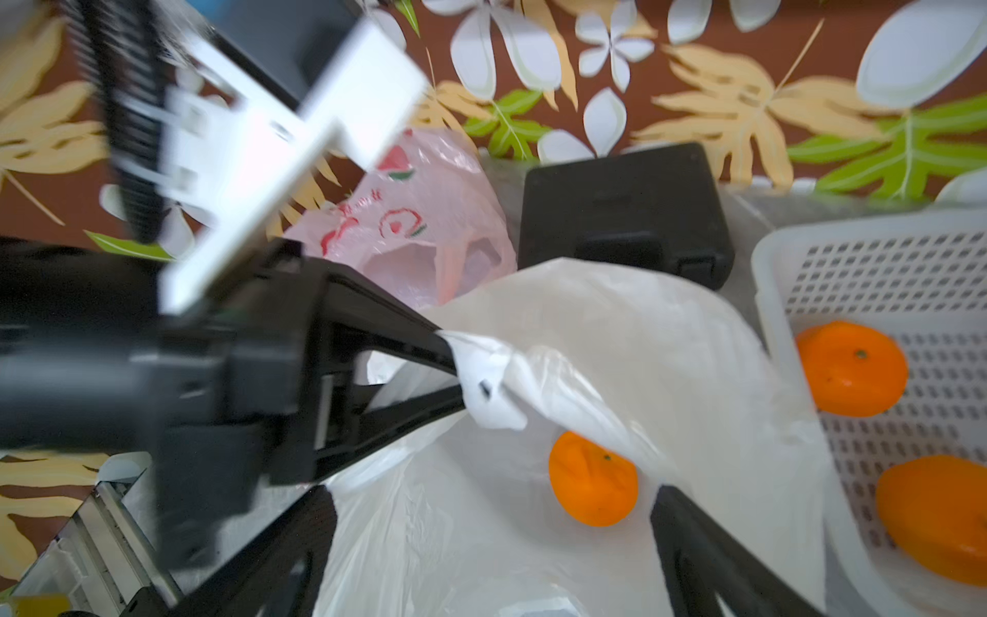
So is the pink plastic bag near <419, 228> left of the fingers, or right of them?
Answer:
Pretty sure it's left.
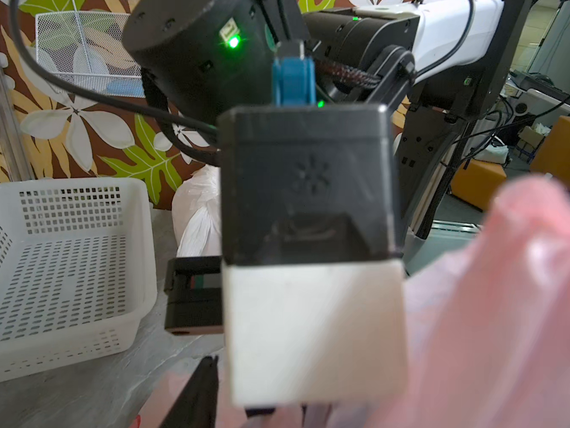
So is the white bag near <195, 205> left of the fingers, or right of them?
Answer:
Pretty sure it's left.
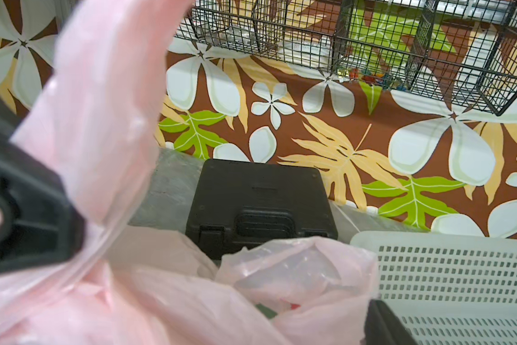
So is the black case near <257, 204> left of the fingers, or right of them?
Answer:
Pretty sure it's left.
